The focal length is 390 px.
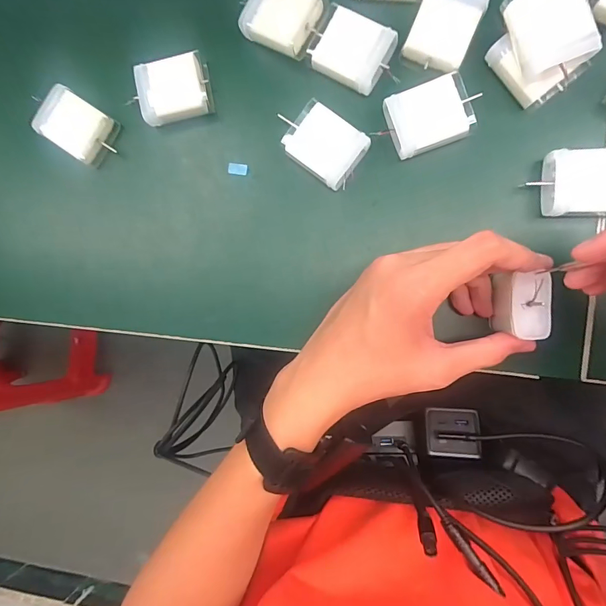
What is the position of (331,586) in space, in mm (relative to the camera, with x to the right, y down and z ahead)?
(21, 213, 294)

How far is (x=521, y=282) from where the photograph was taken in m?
0.23

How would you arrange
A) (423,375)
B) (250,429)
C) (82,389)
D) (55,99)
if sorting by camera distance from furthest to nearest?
1. (82,389)
2. (55,99)
3. (250,429)
4. (423,375)

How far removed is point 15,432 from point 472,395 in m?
1.08

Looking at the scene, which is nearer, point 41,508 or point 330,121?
point 330,121

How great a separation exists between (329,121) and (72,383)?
3.319 feet

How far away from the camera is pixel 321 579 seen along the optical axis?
30.0 centimetres

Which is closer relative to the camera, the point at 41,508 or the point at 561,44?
the point at 561,44

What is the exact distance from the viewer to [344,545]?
0.33 meters

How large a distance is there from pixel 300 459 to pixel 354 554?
0.13 meters

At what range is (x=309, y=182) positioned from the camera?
288mm

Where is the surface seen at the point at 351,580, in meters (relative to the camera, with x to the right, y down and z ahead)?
(0.037, 0.211, 0.299)

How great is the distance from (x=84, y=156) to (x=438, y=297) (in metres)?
0.28

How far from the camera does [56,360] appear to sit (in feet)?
3.61

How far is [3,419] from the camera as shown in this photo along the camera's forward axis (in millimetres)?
925

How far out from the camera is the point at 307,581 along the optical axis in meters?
0.30

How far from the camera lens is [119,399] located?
116.5 centimetres

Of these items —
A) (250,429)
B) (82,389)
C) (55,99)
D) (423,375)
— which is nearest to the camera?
(423,375)

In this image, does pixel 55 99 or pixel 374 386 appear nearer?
pixel 374 386

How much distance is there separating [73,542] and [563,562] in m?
1.35

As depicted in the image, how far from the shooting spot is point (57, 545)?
45.75 inches

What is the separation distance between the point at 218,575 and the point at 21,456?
3.388ft

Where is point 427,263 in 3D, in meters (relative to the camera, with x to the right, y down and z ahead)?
(0.066, -0.021, 0.208)
